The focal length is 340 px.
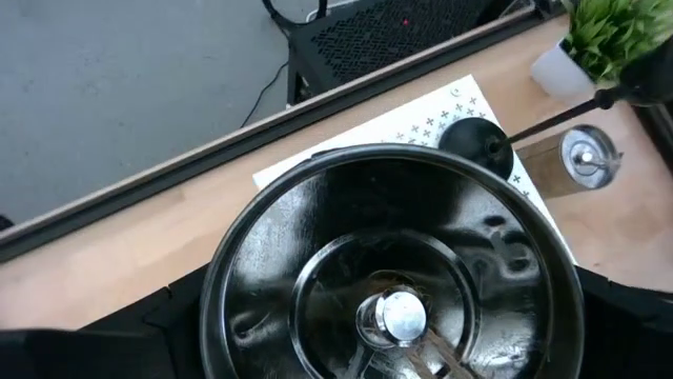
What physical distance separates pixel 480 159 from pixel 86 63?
55.97 inches

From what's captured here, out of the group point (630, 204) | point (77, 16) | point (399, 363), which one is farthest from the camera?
point (77, 16)

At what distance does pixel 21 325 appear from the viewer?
13.37 inches

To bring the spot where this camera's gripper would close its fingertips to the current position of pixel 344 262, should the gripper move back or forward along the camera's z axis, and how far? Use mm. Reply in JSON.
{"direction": "back", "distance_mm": 22}

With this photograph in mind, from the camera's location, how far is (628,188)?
1.588 feet

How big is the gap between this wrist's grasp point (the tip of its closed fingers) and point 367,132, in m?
0.19

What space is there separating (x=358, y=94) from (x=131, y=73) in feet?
3.69

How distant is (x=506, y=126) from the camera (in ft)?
1.53

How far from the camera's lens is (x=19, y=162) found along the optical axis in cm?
109.5

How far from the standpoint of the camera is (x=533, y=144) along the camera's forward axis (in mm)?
427

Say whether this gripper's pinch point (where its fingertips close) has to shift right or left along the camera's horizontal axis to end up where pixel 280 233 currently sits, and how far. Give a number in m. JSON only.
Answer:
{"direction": "left", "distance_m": 0.024}

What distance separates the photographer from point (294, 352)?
84mm

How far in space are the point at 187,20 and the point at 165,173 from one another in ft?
3.81

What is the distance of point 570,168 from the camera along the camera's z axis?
0.37 meters

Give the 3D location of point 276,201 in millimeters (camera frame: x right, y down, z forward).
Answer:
(-14, 2, 77)

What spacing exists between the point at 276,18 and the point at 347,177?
1.42 m

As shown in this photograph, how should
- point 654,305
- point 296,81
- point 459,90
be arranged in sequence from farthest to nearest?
point 296,81 → point 459,90 → point 654,305

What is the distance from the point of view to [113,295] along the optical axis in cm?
35.7

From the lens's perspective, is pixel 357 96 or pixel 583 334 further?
pixel 357 96

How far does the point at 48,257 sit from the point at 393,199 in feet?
1.38

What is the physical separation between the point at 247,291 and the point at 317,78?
2.337 feet

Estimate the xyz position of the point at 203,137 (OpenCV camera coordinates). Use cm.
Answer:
(-47.9, -19.7, 119.9)

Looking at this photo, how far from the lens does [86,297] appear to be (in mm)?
353

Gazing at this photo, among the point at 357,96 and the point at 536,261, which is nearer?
the point at 536,261

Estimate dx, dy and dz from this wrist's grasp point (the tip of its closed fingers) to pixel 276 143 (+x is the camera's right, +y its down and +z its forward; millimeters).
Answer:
(-86, -79, 301)

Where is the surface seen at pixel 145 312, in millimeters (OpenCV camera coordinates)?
(-37, 23, 64)

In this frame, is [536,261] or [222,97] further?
[222,97]
